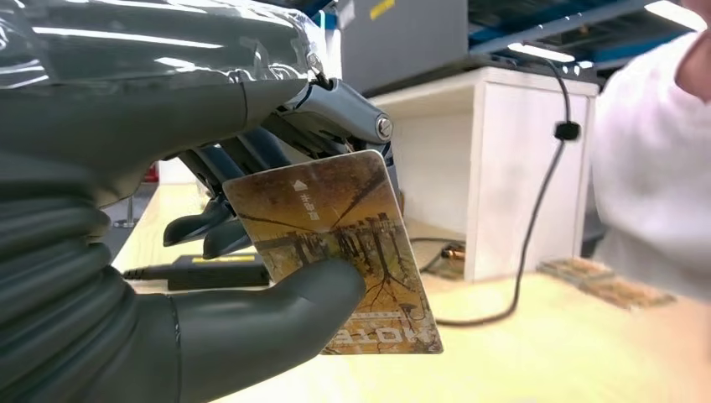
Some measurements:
Point (252, 276) is how far from the camera? Tell me briefly. Answer: Point (252, 276) has a depth from the camera of 16.1 in.
